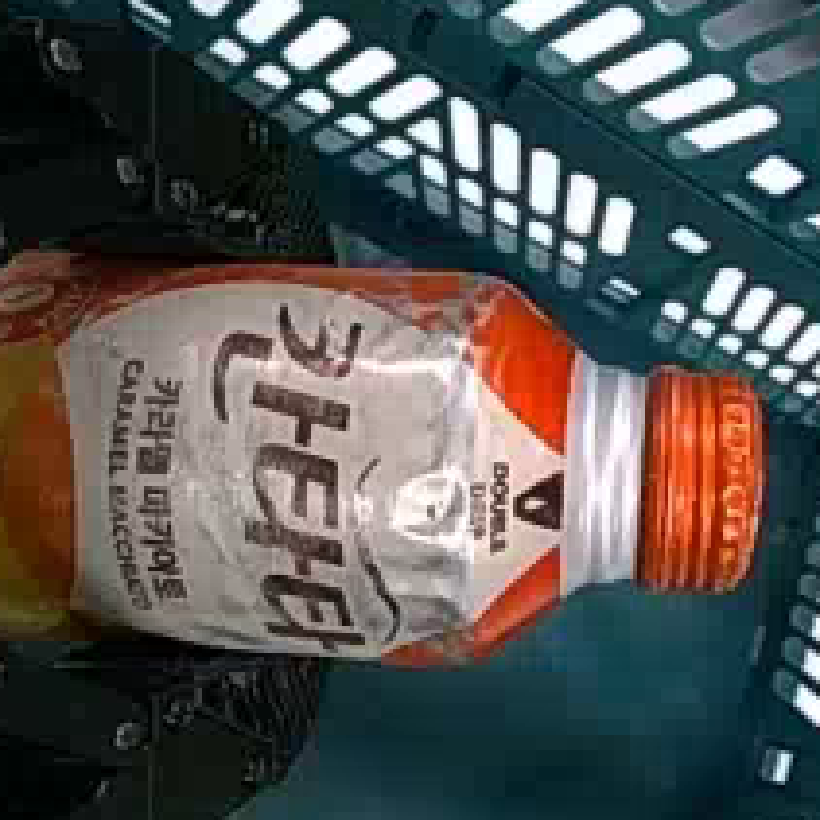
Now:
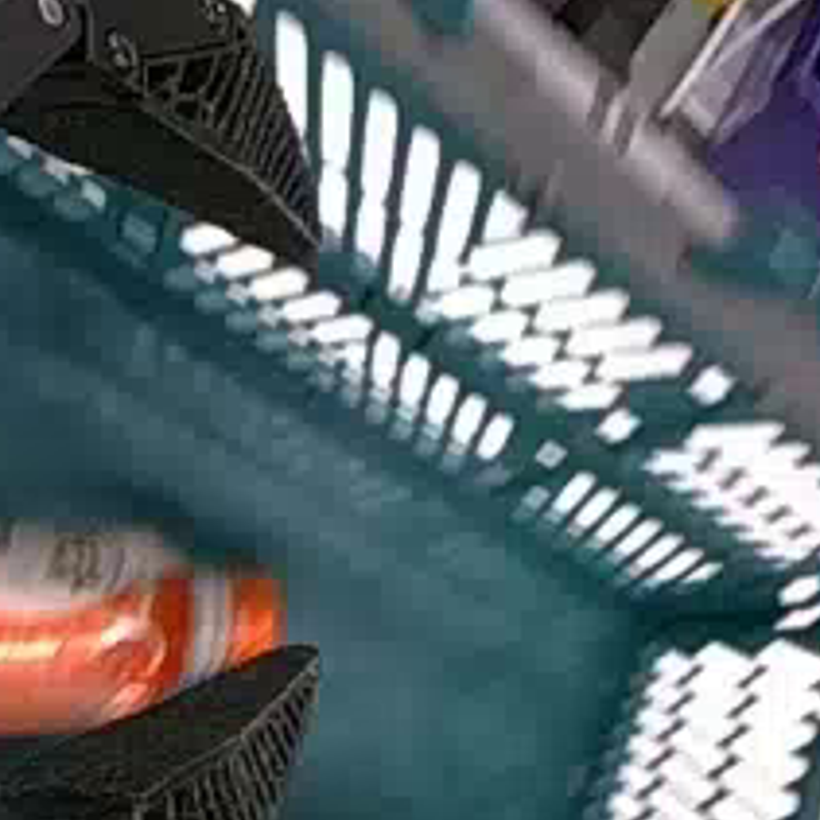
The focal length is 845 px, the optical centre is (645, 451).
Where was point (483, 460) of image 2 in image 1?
[607, 265]
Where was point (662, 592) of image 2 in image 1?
out of view
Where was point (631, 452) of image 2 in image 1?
[793, 216]
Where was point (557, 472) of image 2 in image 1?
[698, 267]
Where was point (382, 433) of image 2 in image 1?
[485, 255]
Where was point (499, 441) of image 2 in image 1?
[621, 236]
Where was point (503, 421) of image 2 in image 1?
[620, 209]
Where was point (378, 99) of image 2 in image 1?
out of view
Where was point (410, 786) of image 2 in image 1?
[571, 662]
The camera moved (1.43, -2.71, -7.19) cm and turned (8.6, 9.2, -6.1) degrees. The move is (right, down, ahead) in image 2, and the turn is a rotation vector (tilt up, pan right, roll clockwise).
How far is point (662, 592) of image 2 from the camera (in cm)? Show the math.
Same point in image 1: out of view, so can't triangulate
Depth ~ 43.1 cm
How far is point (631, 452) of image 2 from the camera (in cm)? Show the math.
Same point in image 1: (793, 216)
Lens distortion: small
Corrected for the turn = (793, 216) rotated by (-8.6, -9.2, 6.1) degrees = (670, 360)
Shift in y = 360 - 452 = -92 px
Pixels from centre = 360 - 451 = -91 px
Depth = (focal length * move down - pixels from centre * move ahead) / shift = (845 * (-2.71) - (-91) * (-7.19)) / (-92) = (-2289.95 - 654.29) / (-92) = -2944.24 / (-92) = 32.0 cm
